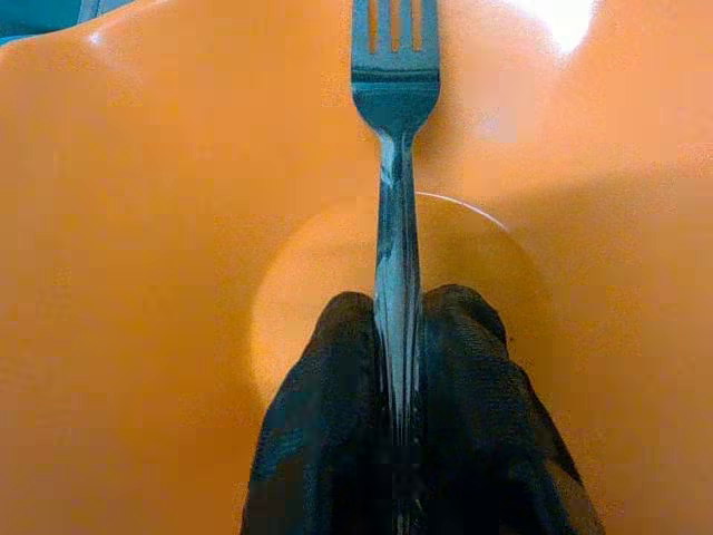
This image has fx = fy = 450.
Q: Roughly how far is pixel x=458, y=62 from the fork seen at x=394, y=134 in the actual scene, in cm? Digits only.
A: 3.3
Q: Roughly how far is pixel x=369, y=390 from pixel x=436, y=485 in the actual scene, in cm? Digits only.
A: 1.6
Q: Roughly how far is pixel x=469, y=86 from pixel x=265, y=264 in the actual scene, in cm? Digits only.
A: 7.8
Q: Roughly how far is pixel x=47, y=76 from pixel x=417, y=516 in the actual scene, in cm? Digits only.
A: 12.6
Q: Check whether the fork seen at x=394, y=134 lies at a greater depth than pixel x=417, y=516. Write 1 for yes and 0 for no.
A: 1
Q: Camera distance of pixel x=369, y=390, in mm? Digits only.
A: 66
